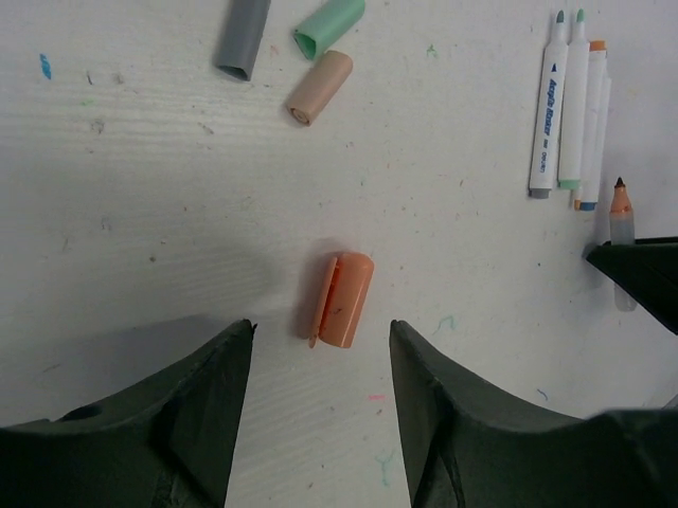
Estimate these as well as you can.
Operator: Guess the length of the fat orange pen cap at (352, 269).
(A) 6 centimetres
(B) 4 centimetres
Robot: (B)
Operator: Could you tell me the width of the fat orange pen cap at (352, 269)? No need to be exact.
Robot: 2 centimetres
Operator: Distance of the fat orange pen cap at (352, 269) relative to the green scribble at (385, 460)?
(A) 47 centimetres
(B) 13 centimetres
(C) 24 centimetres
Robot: (B)
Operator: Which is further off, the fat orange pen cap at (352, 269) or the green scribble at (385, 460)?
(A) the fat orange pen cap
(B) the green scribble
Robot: (B)
